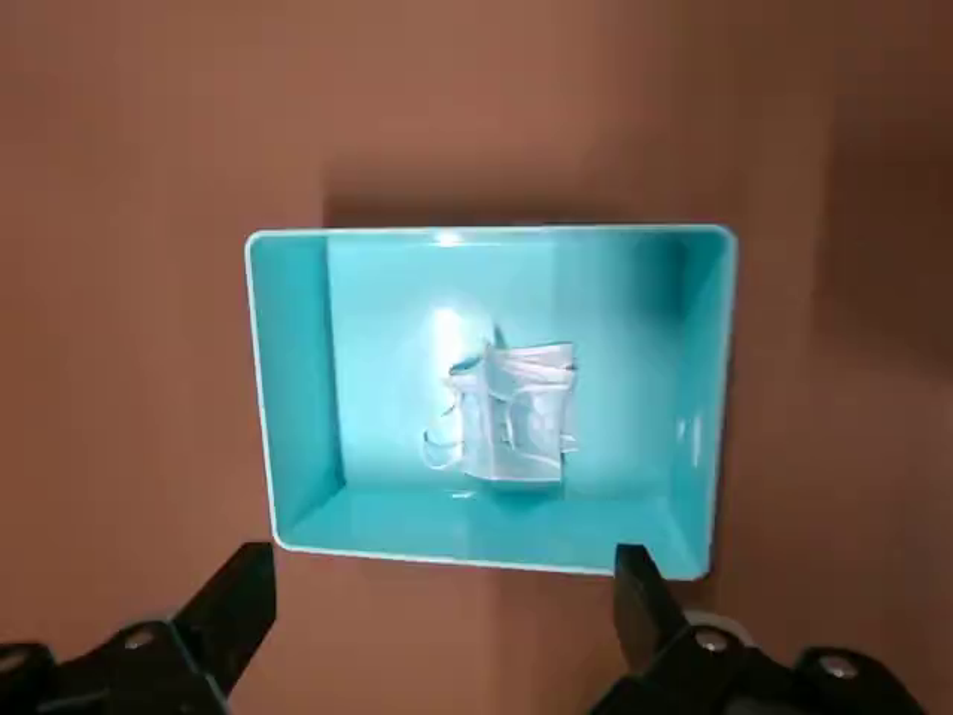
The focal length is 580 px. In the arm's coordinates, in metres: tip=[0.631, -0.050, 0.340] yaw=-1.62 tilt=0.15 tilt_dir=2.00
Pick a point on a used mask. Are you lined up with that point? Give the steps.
Used mask: pixel (507, 416)
Where the gripper would land: (529, 349)
Offset right in the picture ≈ -0.016 m
Offset up in the picture ≈ -0.052 m
Picture right, in the arm's axes = (cos(yaw), sin(yaw)) = (cos(-1.62), sin(-1.62)) = (-0.049, -0.999)
Picture up, in the arm's axes = (-sin(yaw), cos(yaw)) = (0.999, -0.049)
Move = offset right × picture right + offset up × picture up = -0.016 × (-0.049, -0.999) + (-0.052) × (0.999, -0.049) = (-0.051, 0.019) m
Target = tip + move = (0.631, -0.050) + (-0.051, 0.019) = (0.580, -0.031) m
Distance to move = √((-0.051)² + 0.019²) = 0.054 m
Lined up (within 0.02 m)? 0.054 ≥ 0.02, so no
